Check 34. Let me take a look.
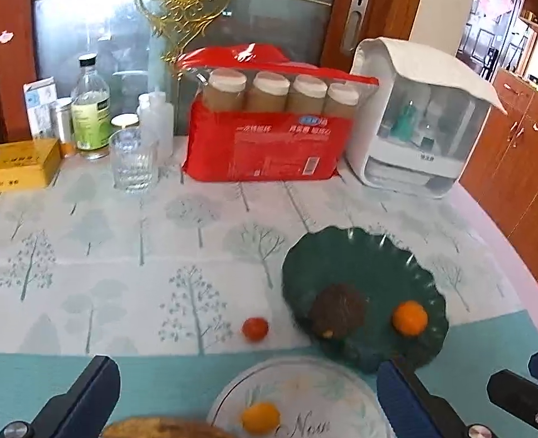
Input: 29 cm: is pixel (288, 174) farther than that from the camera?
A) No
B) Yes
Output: B)
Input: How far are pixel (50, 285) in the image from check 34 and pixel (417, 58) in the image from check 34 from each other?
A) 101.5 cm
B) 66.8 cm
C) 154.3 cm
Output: B)
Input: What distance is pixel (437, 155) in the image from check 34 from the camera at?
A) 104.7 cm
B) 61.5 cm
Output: B)
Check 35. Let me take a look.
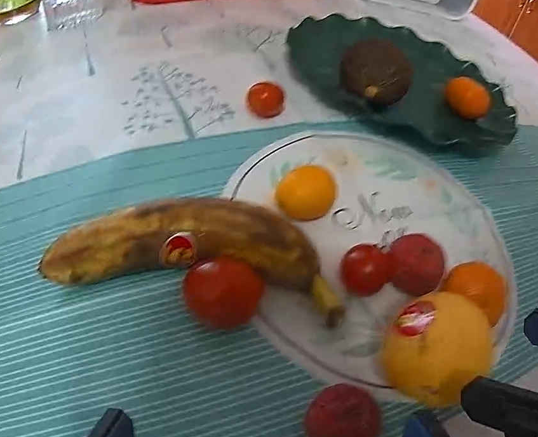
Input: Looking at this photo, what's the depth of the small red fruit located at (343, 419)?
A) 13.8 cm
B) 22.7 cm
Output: A)
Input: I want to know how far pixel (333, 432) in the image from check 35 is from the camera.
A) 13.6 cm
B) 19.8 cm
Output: A)
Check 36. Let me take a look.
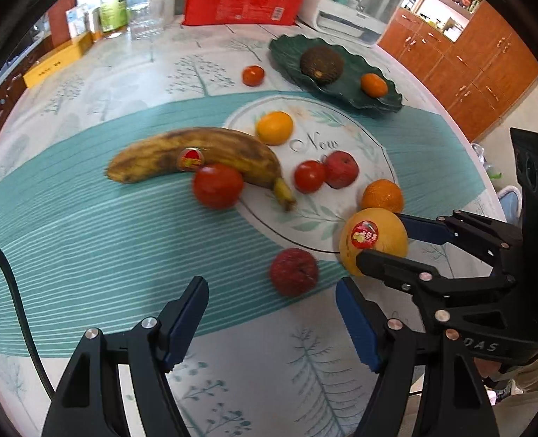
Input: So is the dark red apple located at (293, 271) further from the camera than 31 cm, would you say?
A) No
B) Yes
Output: A)
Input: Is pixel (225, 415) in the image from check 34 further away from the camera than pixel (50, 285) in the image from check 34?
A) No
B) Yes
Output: A)
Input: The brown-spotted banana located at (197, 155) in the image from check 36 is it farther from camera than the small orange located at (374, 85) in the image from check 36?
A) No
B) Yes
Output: A)
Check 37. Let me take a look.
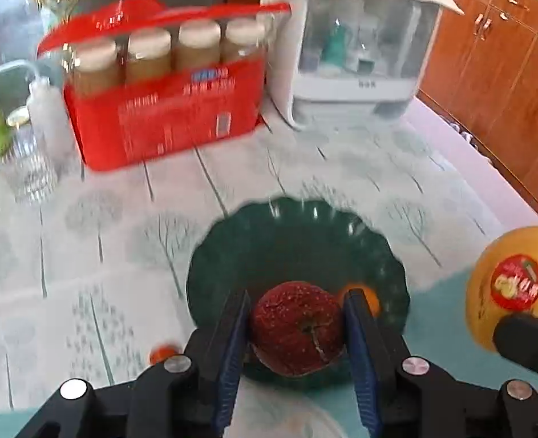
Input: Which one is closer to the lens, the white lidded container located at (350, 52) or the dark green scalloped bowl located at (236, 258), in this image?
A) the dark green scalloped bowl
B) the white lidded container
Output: A)
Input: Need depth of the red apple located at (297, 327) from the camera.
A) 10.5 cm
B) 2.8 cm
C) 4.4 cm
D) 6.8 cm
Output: A)
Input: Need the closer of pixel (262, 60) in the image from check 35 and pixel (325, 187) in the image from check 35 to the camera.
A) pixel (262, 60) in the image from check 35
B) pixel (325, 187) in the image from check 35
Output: B)
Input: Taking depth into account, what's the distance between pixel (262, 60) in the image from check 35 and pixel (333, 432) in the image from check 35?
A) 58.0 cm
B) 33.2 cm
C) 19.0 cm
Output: B)
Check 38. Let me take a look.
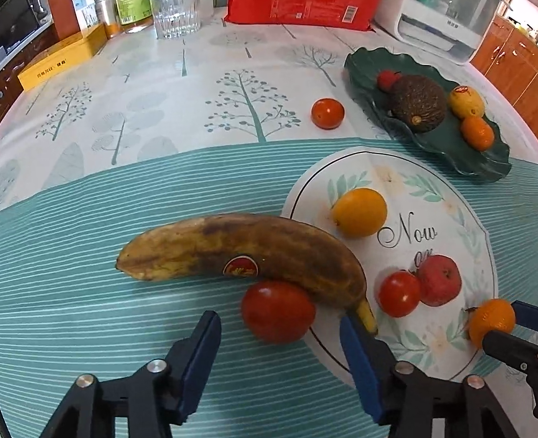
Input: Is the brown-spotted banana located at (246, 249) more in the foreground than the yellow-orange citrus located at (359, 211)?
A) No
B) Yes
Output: B)
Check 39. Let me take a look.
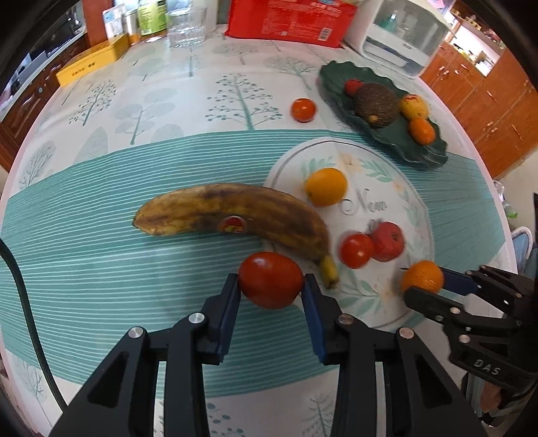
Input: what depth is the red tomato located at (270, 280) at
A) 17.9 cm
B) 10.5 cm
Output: B)
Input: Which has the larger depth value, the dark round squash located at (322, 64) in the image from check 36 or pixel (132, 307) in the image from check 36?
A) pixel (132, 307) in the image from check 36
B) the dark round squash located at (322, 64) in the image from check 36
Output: B)
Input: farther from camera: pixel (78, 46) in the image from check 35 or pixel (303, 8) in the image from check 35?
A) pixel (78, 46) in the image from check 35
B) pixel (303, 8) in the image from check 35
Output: B)
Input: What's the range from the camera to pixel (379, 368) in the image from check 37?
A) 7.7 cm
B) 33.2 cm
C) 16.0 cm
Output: A)
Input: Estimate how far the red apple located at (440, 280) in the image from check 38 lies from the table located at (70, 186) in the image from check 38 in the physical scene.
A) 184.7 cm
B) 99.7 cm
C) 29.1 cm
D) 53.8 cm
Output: C)
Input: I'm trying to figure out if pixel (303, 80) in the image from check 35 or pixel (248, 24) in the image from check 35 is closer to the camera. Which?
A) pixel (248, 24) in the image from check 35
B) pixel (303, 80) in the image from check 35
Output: B)
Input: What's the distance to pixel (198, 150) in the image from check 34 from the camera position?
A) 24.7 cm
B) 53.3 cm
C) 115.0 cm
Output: B)
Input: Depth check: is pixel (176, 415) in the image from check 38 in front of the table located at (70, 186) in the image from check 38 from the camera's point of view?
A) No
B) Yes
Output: B)
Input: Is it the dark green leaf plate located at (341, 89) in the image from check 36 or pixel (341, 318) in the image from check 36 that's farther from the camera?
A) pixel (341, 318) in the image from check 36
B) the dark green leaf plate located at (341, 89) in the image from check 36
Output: B)
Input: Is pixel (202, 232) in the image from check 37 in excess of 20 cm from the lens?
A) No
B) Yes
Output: B)
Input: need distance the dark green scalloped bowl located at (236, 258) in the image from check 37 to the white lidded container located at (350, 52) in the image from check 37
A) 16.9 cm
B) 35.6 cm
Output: B)
